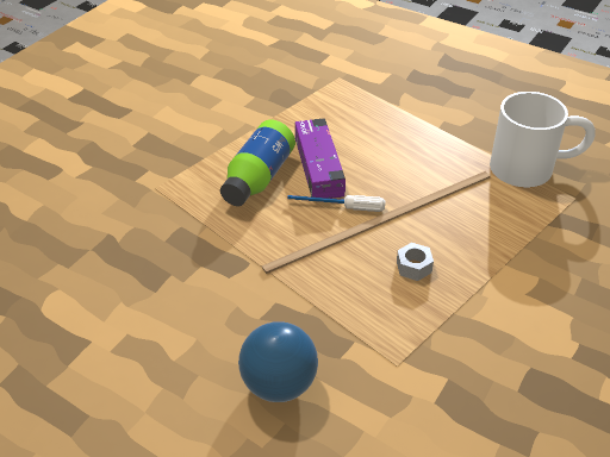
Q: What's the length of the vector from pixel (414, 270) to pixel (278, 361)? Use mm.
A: 193
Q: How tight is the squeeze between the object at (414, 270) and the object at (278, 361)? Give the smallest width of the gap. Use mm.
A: 137
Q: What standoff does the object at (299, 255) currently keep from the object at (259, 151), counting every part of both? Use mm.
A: 79
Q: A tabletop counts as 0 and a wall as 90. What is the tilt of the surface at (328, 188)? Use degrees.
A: 90
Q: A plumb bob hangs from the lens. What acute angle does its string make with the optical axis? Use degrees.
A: 46
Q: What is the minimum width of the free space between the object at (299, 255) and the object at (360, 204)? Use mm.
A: 4
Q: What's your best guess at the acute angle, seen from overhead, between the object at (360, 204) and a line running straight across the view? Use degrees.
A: 8
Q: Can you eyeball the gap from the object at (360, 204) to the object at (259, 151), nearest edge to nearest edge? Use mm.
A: 25
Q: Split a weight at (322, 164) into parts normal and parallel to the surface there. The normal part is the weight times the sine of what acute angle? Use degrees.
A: 90
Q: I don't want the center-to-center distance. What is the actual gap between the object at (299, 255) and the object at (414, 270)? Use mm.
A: 51
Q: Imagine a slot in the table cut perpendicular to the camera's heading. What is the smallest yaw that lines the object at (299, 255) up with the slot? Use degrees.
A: 30
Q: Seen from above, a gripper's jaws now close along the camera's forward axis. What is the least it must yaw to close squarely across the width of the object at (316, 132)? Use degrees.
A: 80
